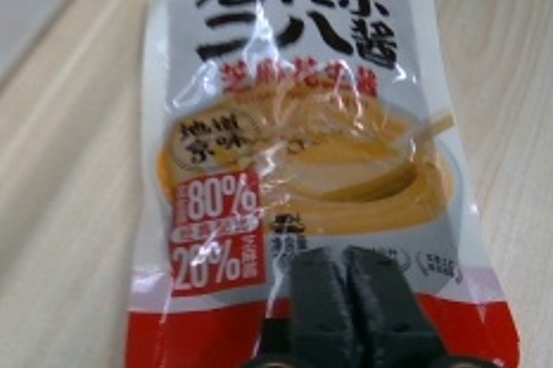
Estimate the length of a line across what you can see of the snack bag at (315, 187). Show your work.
Real span: about 9.1 cm
Edge pixels: (145, 187), (471, 187)
Span in pixels = 471 - 145 = 326 px
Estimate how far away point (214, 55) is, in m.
0.141
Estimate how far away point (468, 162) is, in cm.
15.5
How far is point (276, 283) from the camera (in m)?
0.105
